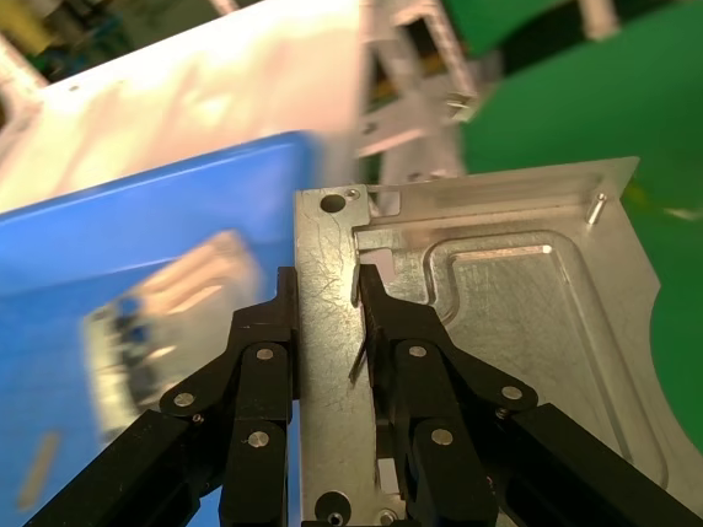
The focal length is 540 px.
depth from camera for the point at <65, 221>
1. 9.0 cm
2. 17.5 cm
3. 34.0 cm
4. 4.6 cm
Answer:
3
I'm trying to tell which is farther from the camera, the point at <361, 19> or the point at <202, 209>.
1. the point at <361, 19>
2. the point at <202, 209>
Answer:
1
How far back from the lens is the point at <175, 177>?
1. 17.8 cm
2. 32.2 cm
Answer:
2
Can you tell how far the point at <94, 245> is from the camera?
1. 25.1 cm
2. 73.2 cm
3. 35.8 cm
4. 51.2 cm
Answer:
3
